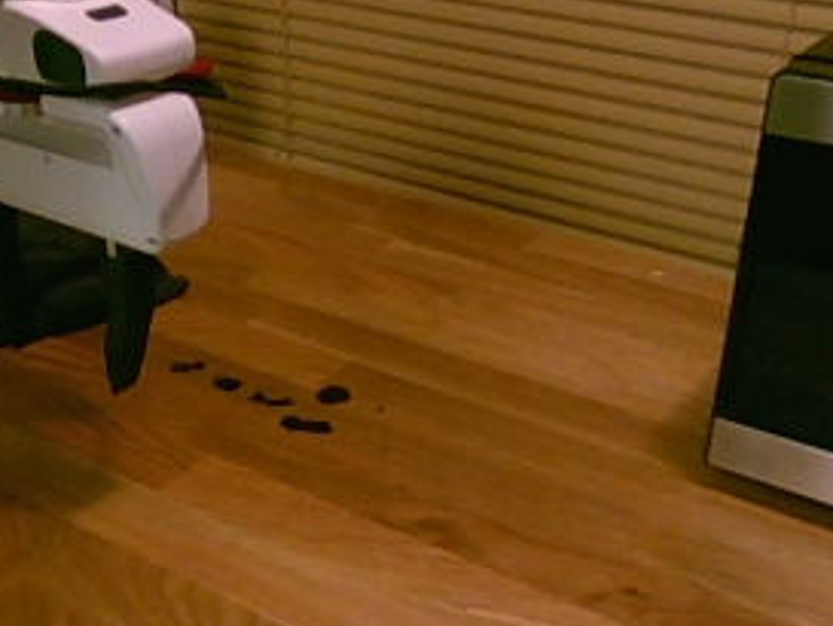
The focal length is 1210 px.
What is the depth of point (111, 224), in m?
0.60
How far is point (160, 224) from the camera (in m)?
0.57
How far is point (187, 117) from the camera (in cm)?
57.6
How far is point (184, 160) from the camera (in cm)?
57.7
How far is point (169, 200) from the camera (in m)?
0.57
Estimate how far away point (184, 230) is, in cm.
58.8
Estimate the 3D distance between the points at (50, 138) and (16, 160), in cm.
3.0
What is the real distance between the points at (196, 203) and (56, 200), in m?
0.08
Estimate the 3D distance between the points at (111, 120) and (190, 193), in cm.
5.2
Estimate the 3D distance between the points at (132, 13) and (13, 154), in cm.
10.2
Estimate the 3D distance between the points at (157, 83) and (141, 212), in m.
0.06
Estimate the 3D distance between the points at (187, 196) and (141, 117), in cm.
4.5
